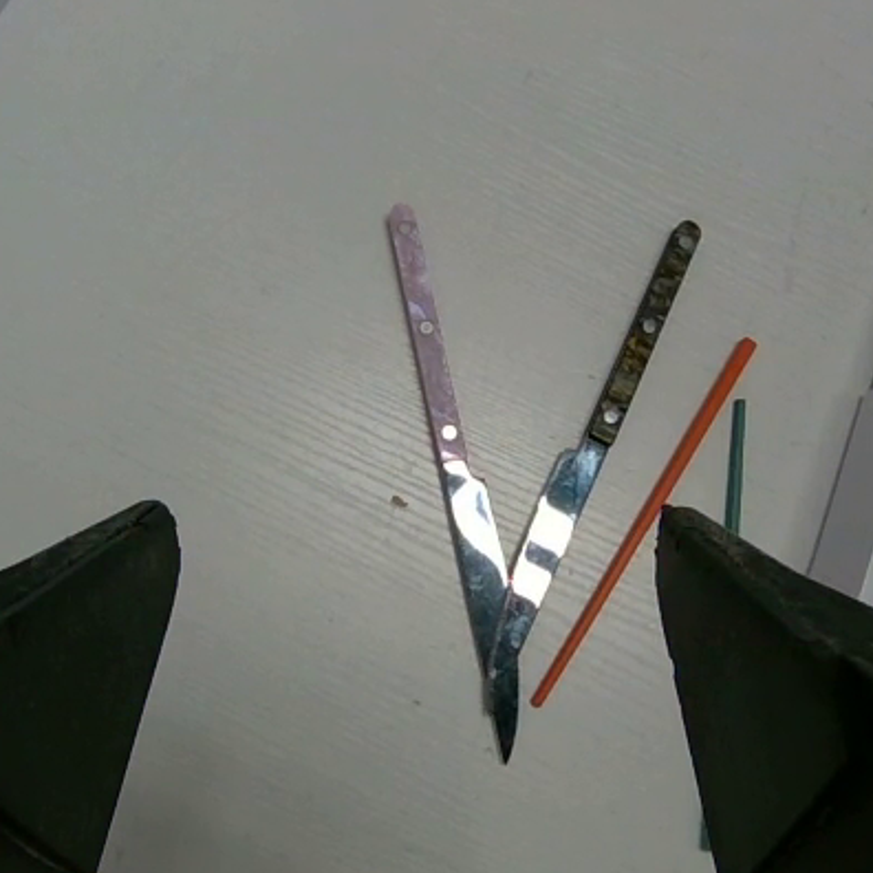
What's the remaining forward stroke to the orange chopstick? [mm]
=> 194 millimeters
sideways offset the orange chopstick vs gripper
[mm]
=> Right by 139 millimeters
